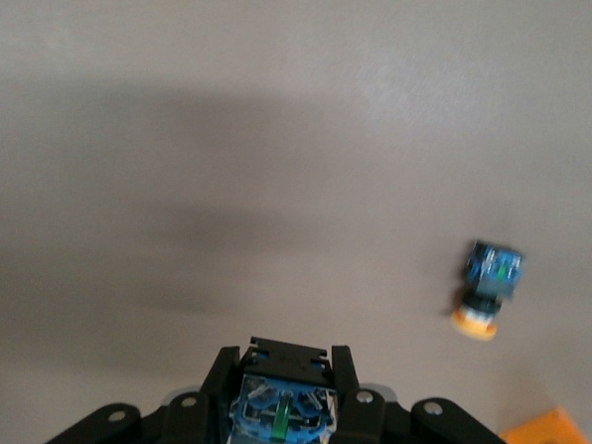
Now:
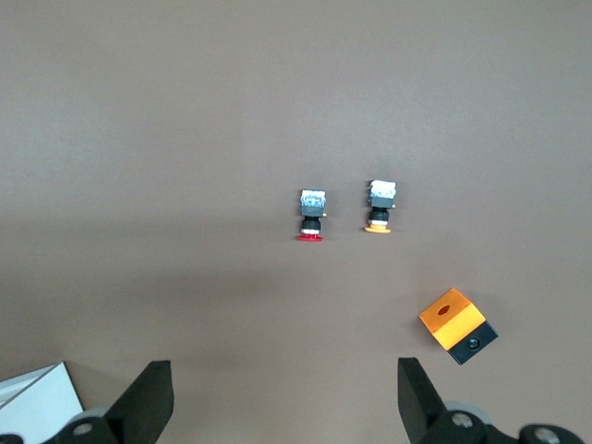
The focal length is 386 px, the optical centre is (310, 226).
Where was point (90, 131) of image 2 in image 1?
out of view
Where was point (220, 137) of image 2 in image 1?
[220, 127]
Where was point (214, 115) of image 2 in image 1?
[212, 83]
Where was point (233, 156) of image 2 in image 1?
[243, 165]
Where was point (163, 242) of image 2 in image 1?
[107, 291]
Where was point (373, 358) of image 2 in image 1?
out of view
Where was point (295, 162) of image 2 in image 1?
[353, 191]
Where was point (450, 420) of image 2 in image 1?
on the gripper
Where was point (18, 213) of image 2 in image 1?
out of view
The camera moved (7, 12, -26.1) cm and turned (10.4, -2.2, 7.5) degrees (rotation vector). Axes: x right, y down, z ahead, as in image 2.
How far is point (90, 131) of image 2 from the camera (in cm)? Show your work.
Match in image 1: out of view, so can't triangulate
Depth ≈ 57.6 cm
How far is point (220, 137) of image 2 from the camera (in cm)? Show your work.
Match in image 1: (220, 127)
Lens distortion: small
Without the rotation = (220, 127) rotated by (-10.4, 2.2, -7.5) degrees = (230, 211)
Disparity in y = 211 - 137 = 74 px
Pixels from centre = 211 - 226 = -15 px
Depth = (focal length × move down - pixels from centre × move ahead) / disparity = (386 × 12 - (-15) × (-26.1)) / 74 = (4632 - 391.5) / 74 = 4240.5 / 74 = 57.3 cm
